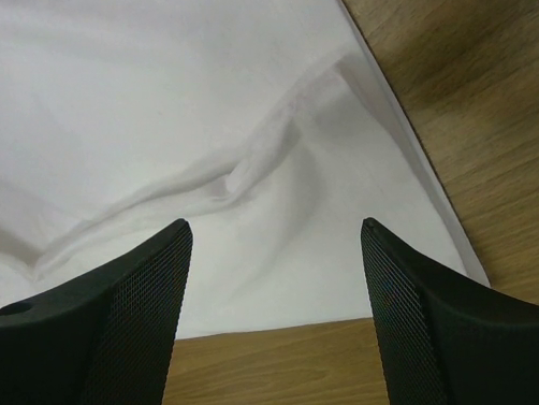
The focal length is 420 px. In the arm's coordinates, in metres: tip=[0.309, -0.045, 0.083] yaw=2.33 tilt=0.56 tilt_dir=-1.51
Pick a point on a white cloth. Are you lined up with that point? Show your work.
White cloth: pixel (155, 67)
Spot straight below the gripper: (339, 146)
Gap right in the image ≈ -0.105 m
Gap up in the image ≈ 0.028 m
Image right, in the arm's axes = (cos(yaw), sin(yaw)) = (cos(2.33), sin(2.33)) = (-0.688, 0.725)
Image up, in the arm's axes = (-sin(yaw), cos(yaw)) = (-0.725, -0.688)
Move = gap right * image right + gap up * image up = -0.105 * (-0.688, 0.725) + 0.028 * (-0.725, -0.688) = (0.052, -0.095) m
New position = tip + move = (0.309, -0.045) + (0.052, -0.095) = (0.361, -0.140) m
Length of the move = sqrt(0.052^2 + (-0.095)^2) = 0.108 m
Lined up (within 0.02 m)? 0.108 >= 0.02, so no
